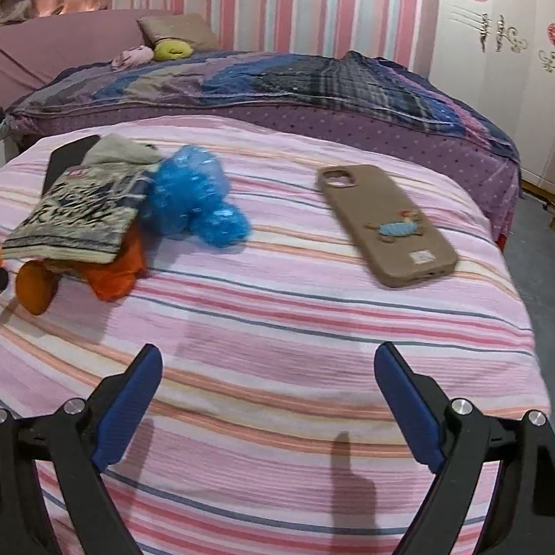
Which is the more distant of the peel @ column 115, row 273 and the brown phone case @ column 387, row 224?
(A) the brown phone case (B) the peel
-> A
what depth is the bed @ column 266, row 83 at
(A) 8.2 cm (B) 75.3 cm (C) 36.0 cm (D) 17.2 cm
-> B
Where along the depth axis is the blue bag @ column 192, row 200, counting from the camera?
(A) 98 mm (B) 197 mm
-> B
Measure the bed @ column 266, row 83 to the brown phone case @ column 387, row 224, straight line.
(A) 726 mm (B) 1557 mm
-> A
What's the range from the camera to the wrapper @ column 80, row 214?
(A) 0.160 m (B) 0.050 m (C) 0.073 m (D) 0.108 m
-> A
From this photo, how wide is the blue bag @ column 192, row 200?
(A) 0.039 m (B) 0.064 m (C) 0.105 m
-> B
